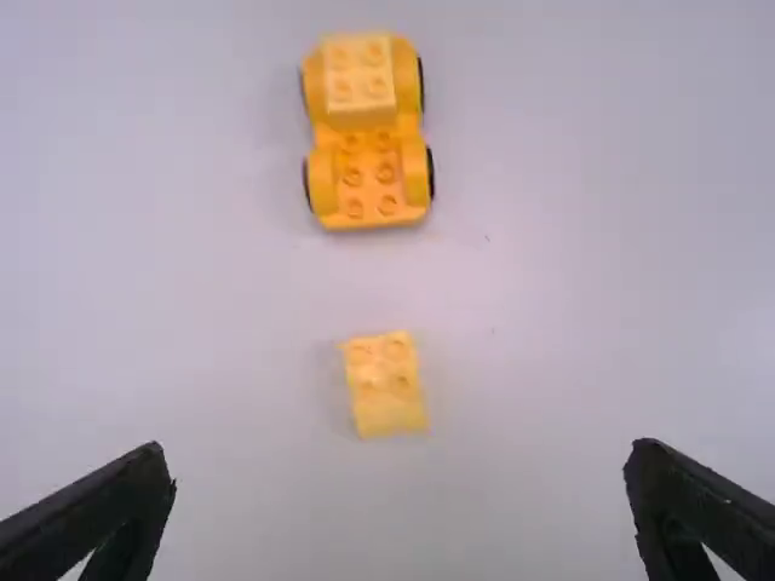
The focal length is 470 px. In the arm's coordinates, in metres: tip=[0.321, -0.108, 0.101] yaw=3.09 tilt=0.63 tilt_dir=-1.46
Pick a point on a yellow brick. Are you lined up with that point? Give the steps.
Yellow brick: at (385, 385)
Where the gripper would land if lowered vertically: (430, 415)
Gap right in the picture ≈ -0.020 m
Gap up in the picture ≈ 0.013 m
Picture right, in the arm's axes = (cos(yaw), sin(yaw)) = (cos(3.09), sin(3.09)) = (-0.999, 0.052)
Picture up, in the arm's axes = (-sin(yaw), cos(yaw)) = (-0.052, -0.999)
Move = gap right × picture right + gap up × picture up = -0.020 × (-0.999, 0.052) + 0.013 × (-0.052, -0.999) = (0.019, -0.014) m
Goal = tip + move = (0.321, -0.108) + (0.019, -0.014) = (0.340, -0.122) m
Distance to move = √(0.019² + (-0.014)²) = 0.024 m
Lined up (within 0.02 m)? 0.024 ≥ 0.02, so no
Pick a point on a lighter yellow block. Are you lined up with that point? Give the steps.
Lighter yellow block: at (360, 75)
Where the gripper would land if lowered vertically: (430, 415)
Gap right in the picture ≈ -0.029 m
Gap up in the picture ≈ 0.153 m
Picture right, in the arm's axes = (cos(yaw), sin(yaw)) = (cos(3.09), sin(3.09)) = (-0.999, 0.052)
Picture up, in the arm's axes = (-sin(yaw), cos(yaw)) = (-0.052, -0.999)
Move = gap right × picture right + gap up × picture up = -0.029 × (-0.999, 0.052) + 0.153 × (-0.052, -0.999) = (0.021, -0.154) m
Goal = tip + move = (0.321, -0.108) + (0.021, -0.154) = (0.342, -0.262) m
Distance to move = √(0.021² + (-0.154)²) = 0.155 m
Lined up (within 0.02 m)? 0.155 ≥ 0.02, so no
